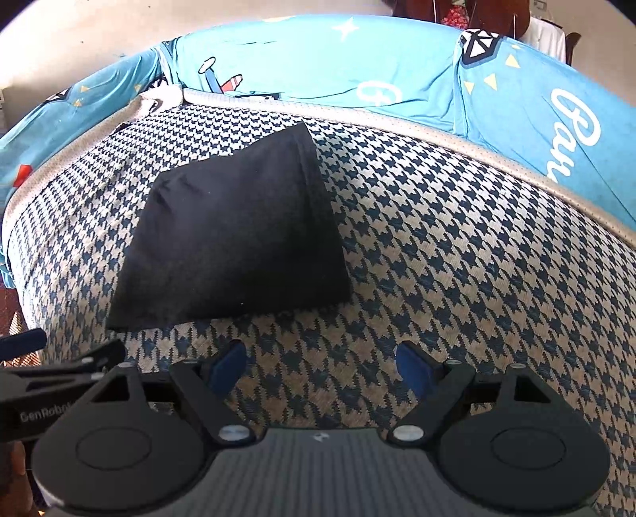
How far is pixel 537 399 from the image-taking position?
0.208 ft

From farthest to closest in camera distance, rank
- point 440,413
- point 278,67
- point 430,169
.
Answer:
point 278,67, point 430,169, point 440,413

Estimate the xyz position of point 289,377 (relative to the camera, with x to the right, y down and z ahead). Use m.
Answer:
(-0.021, 0.068, 0.191)

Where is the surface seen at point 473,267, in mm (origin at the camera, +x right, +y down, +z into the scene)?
(133, -8, 233)

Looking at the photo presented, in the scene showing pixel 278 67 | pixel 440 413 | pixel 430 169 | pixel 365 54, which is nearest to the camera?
pixel 440 413

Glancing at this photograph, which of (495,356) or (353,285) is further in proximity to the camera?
(353,285)

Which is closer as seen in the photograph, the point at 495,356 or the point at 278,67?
the point at 495,356

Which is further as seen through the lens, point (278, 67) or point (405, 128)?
point (278, 67)

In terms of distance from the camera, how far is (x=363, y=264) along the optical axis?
245mm

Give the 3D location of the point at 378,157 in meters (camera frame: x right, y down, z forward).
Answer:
(0.071, -0.144, 0.336)

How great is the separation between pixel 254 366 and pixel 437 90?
0.409m

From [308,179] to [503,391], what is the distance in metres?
0.238

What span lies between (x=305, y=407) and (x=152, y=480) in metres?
0.148

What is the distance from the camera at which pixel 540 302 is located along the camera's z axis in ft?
0.670

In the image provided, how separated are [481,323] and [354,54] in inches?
16.62

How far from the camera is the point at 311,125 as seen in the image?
407 millimetres

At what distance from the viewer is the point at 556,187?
0.936ft

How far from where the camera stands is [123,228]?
0.300 m

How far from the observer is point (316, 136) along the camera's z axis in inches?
14.97

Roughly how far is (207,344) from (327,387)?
9.5 cm

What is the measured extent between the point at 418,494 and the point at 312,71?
540mm

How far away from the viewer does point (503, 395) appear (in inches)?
2.54

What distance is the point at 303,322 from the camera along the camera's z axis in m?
0.218
